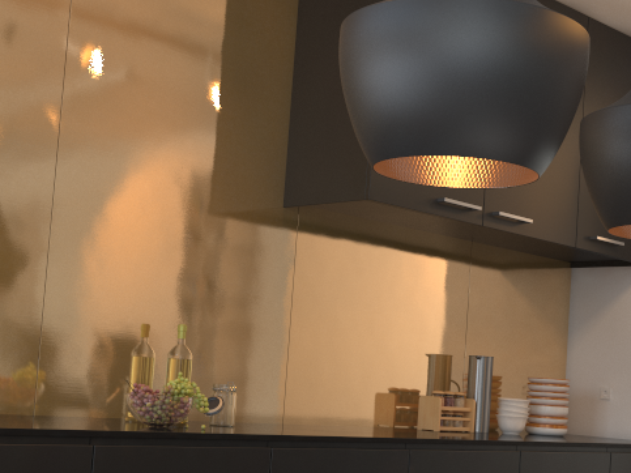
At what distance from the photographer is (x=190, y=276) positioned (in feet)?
13.9

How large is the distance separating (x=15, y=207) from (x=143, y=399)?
80 centimetres

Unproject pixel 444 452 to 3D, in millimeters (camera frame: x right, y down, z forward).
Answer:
(462, 772, 4074)

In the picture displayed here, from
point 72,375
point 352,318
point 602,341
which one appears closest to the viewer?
point 72,375

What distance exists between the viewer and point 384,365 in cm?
489

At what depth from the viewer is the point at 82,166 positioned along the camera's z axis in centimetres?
395

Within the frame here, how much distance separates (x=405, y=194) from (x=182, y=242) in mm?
846

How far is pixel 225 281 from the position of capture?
434 cm

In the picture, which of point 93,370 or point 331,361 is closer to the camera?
point 93,370

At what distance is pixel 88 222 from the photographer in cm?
395

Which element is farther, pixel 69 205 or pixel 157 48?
pixel 157 48

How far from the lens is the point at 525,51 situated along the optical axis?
173 centimetres

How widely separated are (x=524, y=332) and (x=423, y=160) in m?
3.65

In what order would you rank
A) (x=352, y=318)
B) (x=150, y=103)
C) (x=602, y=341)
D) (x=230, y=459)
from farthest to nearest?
(x=602, y=341) → (x=352, y=318) → (x=150, y=103) → (x=230, y=459)

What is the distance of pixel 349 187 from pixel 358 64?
2465 millimetres

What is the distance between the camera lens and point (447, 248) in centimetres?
520

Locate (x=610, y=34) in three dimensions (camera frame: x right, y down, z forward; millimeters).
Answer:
(1360, -928, 5313)

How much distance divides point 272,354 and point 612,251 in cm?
176

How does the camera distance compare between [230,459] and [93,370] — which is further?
[93,370]

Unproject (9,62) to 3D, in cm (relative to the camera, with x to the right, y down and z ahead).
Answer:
(-98, -56, 379)

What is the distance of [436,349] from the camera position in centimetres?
512

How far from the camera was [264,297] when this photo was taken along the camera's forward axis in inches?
176

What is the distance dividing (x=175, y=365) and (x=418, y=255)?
146 cm
